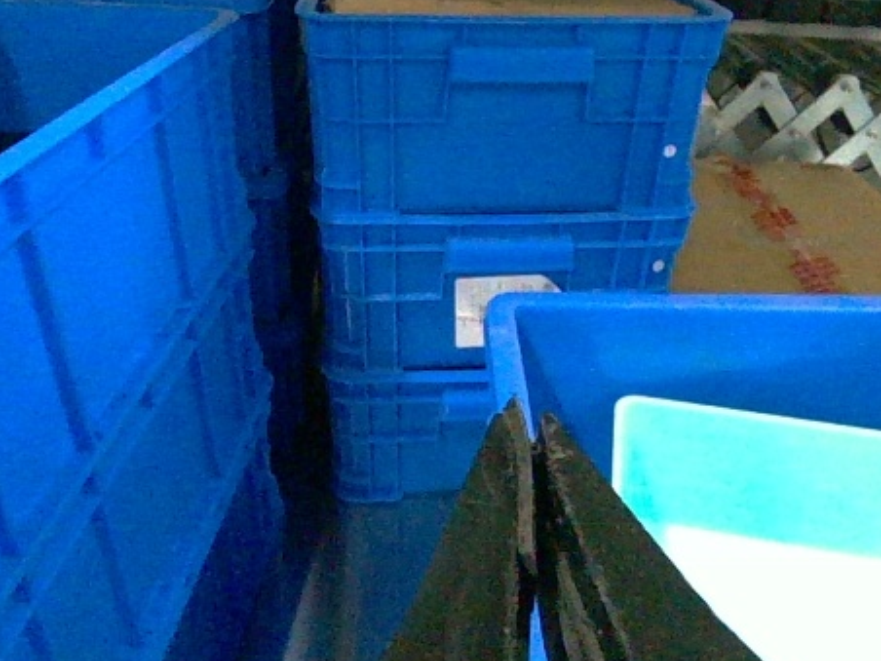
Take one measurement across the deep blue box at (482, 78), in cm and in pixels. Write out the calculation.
Actual size ≈ 30.1 cm
Opposite edges: (311, 74), (702, 85)
Apparent size = √((702 − 311)² + (85 − 74)²) = 391 px
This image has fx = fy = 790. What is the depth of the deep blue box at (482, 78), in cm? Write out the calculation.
Distance from the camera = focal length × actual size ÷ apparent size = 790 × 30.1 ÷ 391 = 60.8 cm
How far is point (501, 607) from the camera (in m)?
0.068
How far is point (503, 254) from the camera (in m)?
0.645
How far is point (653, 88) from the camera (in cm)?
61.0
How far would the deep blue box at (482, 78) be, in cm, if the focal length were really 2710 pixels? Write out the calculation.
Distance from the camera = focal length × actual size ÷ apparent size = 2710 × 30.1 ÷ 391 = 208.6 cm
